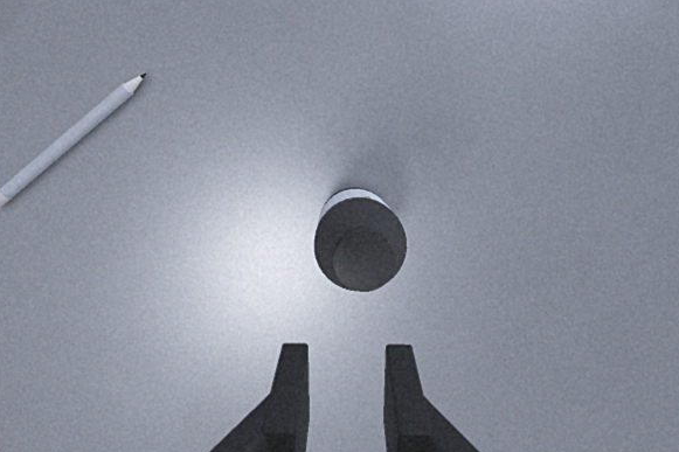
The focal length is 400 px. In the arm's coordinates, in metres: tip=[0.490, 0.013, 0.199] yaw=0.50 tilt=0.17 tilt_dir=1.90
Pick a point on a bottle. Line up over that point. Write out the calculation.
Bottle: at (359, 241)
Spot straight below the gripper: (341, 275)
Error right in the picture ~ 0.009 m
Error up in the picture ~ 0.023 m
Picture right, in the arm's axes = (cos(yaw), sin(yaw)) = (cos(0.50), sin(0.50)) = (0.878, 0.479)
Picture up, in the arm's axes = (-sin(yaw), cos(yaw)) = (-0.479, 0.878)
Move = error right * picture right + error up * picture up = 0.009 * (0.878, 0.479) + 0.023 * (-0.479, 0.878) = (-0.003, 0.025) m
New position = tip + move = (0.490, 0.013) + (-0.003, 0.025) = (0.487, 0.038) m
Distance to move = sqrt((-0.003)**2 + 0.025**2) = 0.025 m
Already lined up (within 0.02 m)? 0.025 >= 0.02, so no
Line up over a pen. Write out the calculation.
Pen: at (63, 144)
Spot straight below the gripper: (341, 275)
Error right in the picture ~ -0.198 m
Error up in the picture ~ 0.069 m
Picture right, in the arm's axes = (cos(yaw), sin(yaw)) = (cos(0.50), sin(0.50)) = (0.878, 0.479)
Picture up, in the arm's axes = (-sin(yaw), cos(yaw)) = (-0.479, 0.878)
Move = error right * picture right + error up * picture up = -0.198 * (0.878, 0.479) + 0.069 * (-0.479, 0.878) = (-0.207, -0.034) m
New position = tip + move = (0.490, 0.013) + (-0.207, -0.034) = (0.283, -0.021) m
Distance to move = sqrt((-0.207)**2 + (-0.034)**2) = 0.210 m
Already lined up (within 0.02 m)? 0.210 >= 0.02, so no
